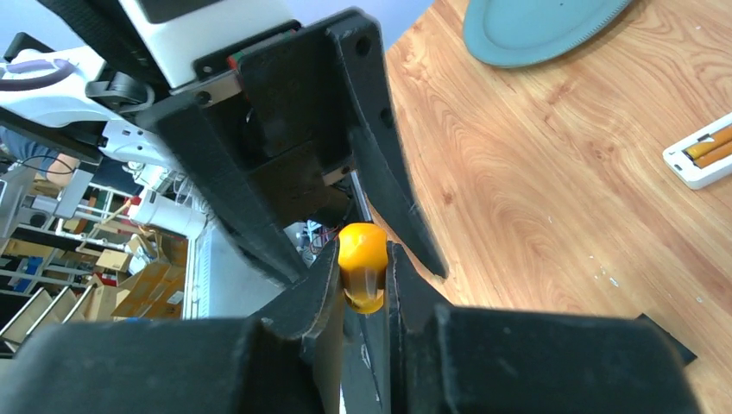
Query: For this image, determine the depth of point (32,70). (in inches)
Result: 13.1 inches
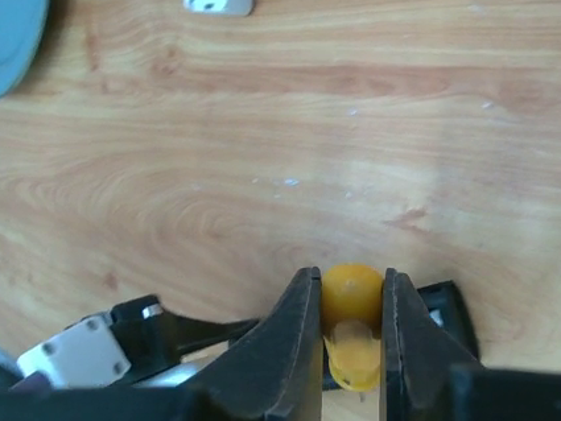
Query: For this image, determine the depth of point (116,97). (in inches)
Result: 16.2 inches
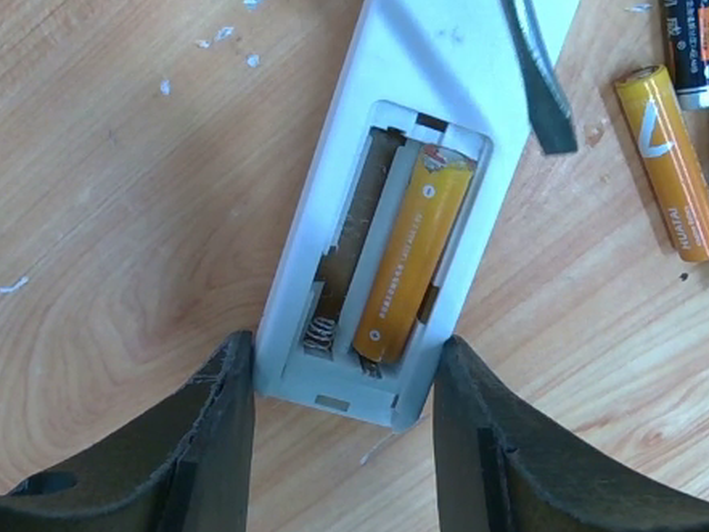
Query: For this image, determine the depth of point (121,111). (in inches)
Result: 5.5 inches
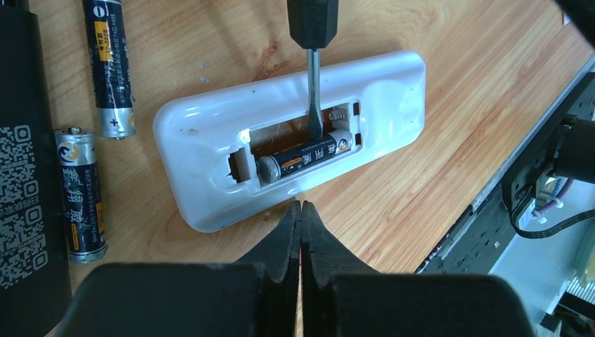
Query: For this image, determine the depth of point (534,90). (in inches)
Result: 11.1 inches
